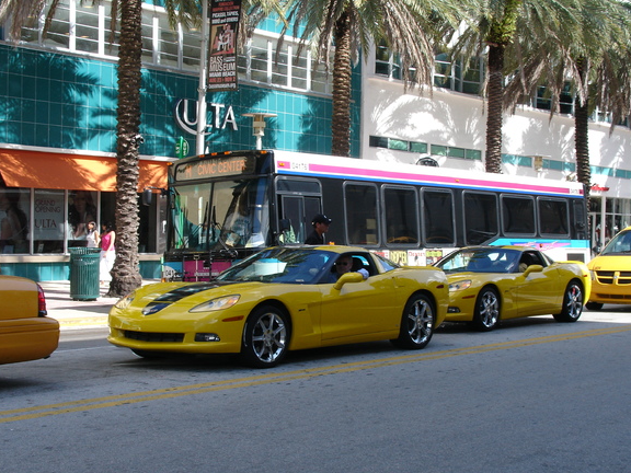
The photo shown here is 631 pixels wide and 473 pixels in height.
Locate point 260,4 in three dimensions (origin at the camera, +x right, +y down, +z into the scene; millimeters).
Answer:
(-1630, -6826, 23916)

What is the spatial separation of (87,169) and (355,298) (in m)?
15.9

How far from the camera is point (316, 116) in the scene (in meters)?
30.8

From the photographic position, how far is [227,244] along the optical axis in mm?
13878

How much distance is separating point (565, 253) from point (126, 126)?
39.3 feet

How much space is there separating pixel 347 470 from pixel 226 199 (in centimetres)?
936

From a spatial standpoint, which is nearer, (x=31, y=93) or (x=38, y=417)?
(x=38, y=417)

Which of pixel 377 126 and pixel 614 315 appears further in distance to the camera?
pixel 377 126

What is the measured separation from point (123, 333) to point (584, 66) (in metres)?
27.3

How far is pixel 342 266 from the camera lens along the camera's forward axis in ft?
34.0

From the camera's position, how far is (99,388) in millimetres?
7817

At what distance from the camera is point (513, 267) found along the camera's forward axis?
564 inches

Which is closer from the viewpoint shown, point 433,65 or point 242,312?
point 242,312

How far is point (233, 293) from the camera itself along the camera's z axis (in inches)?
351

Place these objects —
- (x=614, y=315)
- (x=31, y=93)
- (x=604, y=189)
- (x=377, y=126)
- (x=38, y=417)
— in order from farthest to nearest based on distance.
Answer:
(x=604, y=189) → (x=377, y=126) → (x=31, y=93) → (x=614, y=315) → (x=38, y=417)

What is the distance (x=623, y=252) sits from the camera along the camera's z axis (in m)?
18.6

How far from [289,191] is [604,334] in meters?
5.74

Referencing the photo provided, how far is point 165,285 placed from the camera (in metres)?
9.79

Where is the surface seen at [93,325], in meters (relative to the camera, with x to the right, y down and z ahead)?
(-4.14, 1.67, 15.10)

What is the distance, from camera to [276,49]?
92.0 ft

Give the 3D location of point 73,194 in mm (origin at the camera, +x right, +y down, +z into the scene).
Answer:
(-7224, -1261, 24192)

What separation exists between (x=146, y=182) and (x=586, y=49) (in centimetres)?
1641

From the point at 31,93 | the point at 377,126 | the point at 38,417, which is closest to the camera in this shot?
the point at 38,417
